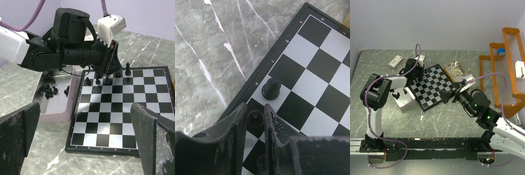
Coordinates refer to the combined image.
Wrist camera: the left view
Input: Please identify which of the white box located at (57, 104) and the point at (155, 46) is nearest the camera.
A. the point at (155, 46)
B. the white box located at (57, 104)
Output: B
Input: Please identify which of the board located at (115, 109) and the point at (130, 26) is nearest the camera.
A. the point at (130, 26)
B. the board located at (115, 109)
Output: B
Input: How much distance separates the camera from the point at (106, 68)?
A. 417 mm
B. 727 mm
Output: A
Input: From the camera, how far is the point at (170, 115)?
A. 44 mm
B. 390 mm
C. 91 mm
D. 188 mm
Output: B
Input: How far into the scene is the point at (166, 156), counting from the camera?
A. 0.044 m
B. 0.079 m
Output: B
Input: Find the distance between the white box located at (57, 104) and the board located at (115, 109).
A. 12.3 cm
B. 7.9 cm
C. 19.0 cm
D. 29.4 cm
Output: C
